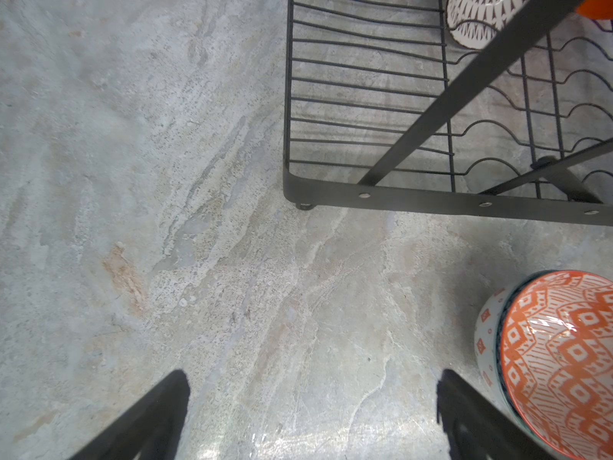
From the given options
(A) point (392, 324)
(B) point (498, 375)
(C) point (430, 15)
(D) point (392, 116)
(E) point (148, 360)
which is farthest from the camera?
(C) point (430, 15)

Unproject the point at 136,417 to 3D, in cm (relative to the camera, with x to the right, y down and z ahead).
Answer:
(-4.6, 4.8, 7.1)

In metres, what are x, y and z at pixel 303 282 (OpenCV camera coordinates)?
(-0.003, 0.043, 0.220)

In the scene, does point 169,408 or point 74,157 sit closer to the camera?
point 169,408

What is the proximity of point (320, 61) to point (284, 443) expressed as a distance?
1.038 feet

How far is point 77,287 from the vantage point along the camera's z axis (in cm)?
19.9

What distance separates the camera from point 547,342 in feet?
0.704

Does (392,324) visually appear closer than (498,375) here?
No

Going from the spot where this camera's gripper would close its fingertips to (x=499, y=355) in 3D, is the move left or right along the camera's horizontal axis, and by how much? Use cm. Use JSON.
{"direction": "right", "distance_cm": 13.1}

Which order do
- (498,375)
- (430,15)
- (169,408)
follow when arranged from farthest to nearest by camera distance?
(430,15), (498,375), (169,408)

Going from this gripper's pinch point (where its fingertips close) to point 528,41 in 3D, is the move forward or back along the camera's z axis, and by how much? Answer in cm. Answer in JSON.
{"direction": "back", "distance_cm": 2.6}

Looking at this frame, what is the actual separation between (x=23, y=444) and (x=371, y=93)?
0.378m

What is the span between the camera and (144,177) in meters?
0.216

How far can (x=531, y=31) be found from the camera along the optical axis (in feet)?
0.217

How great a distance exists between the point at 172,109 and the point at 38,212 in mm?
126

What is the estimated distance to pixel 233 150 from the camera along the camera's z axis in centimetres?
22.9

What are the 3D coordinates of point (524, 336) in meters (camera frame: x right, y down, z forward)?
(0.190, 0.087, 0.217)

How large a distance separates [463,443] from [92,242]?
0.837 ft

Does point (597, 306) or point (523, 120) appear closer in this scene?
point (597, 306)

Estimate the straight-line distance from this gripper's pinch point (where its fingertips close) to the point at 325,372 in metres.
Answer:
0.132

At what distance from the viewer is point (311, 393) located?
0.208 meters

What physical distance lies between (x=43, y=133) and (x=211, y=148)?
0.127 meters

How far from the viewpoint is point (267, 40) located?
249 mm

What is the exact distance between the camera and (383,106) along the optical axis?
10.02 inches

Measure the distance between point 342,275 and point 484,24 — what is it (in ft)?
0.918

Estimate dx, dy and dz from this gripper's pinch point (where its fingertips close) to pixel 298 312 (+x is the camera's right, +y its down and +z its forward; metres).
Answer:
(-0.010, 0.014, 0.121)

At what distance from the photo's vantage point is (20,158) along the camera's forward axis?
20.7cm
